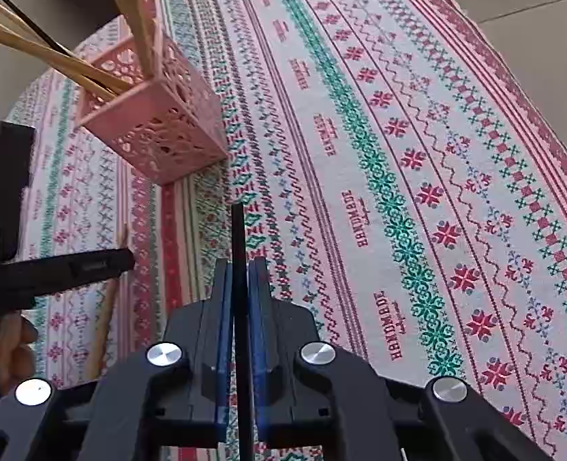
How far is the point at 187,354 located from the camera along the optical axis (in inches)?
3.12

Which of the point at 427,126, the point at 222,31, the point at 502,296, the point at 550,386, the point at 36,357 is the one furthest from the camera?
the point at 222,31

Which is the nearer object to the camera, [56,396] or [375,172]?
[56,396]

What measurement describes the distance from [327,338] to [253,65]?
25.0cm

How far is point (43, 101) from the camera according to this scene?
0.506 meters

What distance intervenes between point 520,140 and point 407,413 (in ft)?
0.737

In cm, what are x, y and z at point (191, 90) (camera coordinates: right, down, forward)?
(-6.8, -10.5, 29.8)

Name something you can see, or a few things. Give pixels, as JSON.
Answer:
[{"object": "black chopstick", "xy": [242, 333]}]

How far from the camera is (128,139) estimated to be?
0.929 ft

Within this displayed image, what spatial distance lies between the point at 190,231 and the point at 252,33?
214 mm

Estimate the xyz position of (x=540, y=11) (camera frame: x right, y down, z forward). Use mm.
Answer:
(456, -349, 552)

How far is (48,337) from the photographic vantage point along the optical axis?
31.8 centimetres

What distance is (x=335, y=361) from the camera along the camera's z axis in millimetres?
78

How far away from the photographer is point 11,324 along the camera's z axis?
0.169m

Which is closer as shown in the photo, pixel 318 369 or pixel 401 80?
pixel 318 369

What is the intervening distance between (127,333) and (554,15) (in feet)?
2.508

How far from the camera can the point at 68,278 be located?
19.4cm

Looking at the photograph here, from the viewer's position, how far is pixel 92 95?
279 mm
